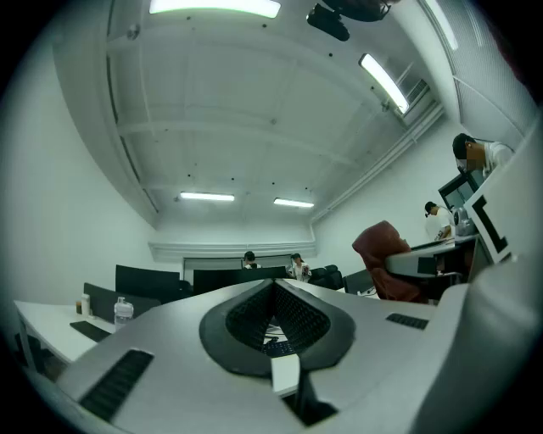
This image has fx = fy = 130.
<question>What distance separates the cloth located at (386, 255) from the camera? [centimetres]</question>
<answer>about 14.8 cm</answer>
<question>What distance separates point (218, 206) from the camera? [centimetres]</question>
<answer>about 366.6 cm</answer>
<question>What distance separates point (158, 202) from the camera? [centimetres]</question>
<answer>about 308.0 cm</answer>
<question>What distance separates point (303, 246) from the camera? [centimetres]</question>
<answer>about 422.7 cm</answer>
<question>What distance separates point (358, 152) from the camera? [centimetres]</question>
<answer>about 254.8 cm</answer>
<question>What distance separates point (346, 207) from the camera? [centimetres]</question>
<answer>about 331.7 cm</answer>
